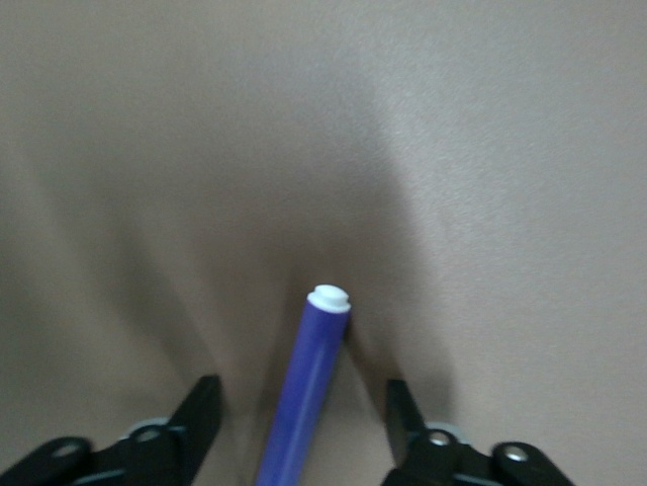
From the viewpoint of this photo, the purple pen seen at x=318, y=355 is 12.5 centimeters away.
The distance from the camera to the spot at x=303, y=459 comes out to 14.8 centimeters.
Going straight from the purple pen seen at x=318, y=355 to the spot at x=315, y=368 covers 0.4 centimeters.
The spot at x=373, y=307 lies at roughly 13.7 centimeters from the camera.
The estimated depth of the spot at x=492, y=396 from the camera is 14.1 centimeters.
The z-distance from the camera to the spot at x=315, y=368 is 12.6 centimeters.
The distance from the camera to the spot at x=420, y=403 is 14.2 centimeters.
